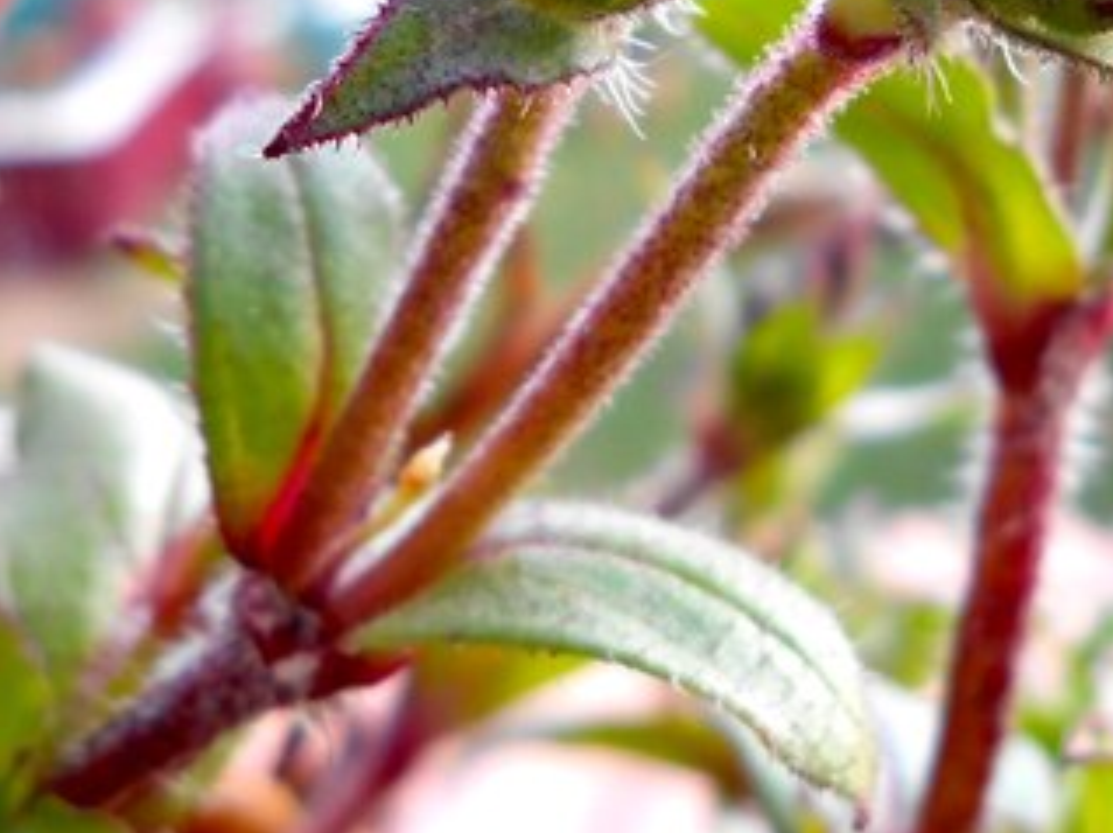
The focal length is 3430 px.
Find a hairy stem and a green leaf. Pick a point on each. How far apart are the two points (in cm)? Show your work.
Hairy stem: at (631, 299), depth: about 10.7 cm
Green leaf: at (663, 624), depth: about 10.6 cm
Difference in the image plane: about 1.0 cm
Depth difference = 10.7 - 10.6 = 0.1 cm
Distance = sqrt(difference in the image plane^2 + depth difference^2) = sqrt(1.0^2 + 0.1^2) = 1.0 cm
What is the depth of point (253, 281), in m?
0.115
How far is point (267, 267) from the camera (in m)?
0.116
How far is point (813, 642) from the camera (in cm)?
10.7
